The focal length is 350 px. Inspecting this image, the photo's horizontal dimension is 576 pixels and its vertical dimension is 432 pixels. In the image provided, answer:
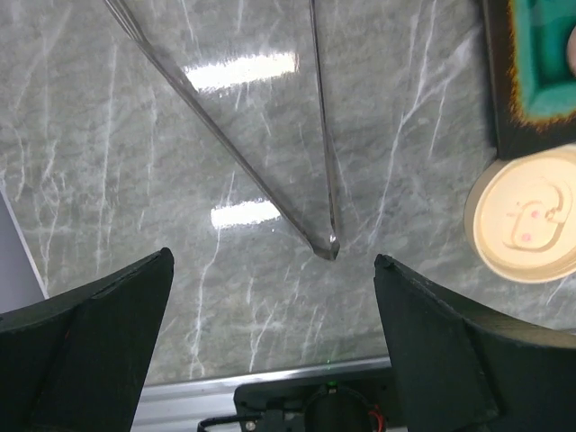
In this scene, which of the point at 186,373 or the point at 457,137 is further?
the point at 186,373

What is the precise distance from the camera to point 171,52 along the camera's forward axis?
26.8cm

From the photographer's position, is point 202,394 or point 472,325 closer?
point 472,325

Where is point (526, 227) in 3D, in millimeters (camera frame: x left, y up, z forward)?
(-206, -8, 299)

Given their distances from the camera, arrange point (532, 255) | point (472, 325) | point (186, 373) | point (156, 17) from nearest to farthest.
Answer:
point (472, 325), point (156, 17), point (532, 255), point (186, 373)

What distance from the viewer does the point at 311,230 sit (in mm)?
309

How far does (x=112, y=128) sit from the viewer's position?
28.6 centimetres

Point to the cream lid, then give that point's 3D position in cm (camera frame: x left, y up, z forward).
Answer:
(526,220), at (-20.5, -0.2, 29.8)

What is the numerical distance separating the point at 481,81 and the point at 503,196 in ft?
0.31

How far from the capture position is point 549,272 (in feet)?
0.99

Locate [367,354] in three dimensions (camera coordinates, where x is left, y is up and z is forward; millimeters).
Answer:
(-80, -134, 347)

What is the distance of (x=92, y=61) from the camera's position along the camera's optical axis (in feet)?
0.89

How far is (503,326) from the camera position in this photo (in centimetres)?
7.6

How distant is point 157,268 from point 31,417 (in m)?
0.06

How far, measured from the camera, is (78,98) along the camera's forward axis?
280mm

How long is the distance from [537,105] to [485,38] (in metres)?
0.07

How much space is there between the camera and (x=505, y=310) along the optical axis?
33.0 cm

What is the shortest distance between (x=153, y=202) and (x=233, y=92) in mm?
116
